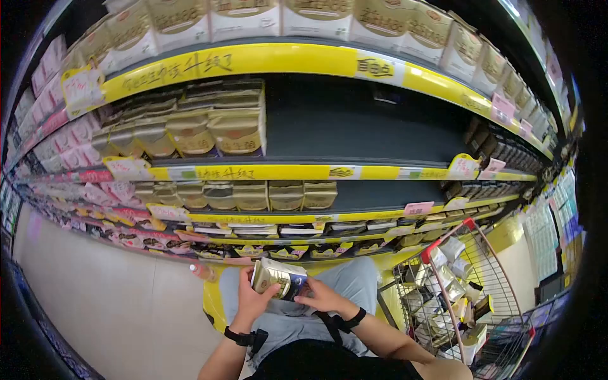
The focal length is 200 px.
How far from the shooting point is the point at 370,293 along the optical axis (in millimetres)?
570

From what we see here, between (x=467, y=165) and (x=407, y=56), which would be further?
(x=467, y=165)

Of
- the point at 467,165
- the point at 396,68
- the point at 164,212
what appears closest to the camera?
the point at 396,68

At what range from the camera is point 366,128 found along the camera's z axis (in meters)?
0.580

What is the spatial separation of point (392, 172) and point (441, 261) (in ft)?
1.874

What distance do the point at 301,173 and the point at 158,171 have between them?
0.342 m

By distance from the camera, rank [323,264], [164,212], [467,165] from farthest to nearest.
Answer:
[323,264] > [164,212] > [467,165]

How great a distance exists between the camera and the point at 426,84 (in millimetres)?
223

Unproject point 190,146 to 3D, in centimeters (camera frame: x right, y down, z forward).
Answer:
(-20.0, -6.8, 33.4)

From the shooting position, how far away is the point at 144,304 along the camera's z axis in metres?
0.761

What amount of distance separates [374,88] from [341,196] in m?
0.393

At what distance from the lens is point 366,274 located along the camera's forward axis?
610mm

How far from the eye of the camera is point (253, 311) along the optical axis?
37.2 cm

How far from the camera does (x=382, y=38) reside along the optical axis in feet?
0.672

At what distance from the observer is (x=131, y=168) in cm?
36.4

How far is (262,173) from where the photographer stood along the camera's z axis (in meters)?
0.416

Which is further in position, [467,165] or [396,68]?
[467,165]

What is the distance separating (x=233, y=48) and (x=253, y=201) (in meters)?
0.405

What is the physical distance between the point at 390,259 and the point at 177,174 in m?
1.223

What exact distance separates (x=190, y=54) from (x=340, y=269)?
2.770ft

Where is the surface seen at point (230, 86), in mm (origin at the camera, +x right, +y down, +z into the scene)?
(-133, -201, 360)

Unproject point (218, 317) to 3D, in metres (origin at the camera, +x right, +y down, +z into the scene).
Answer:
(-0.435, 0.789, 0.861)

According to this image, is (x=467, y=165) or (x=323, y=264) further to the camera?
(x=323, y=264)
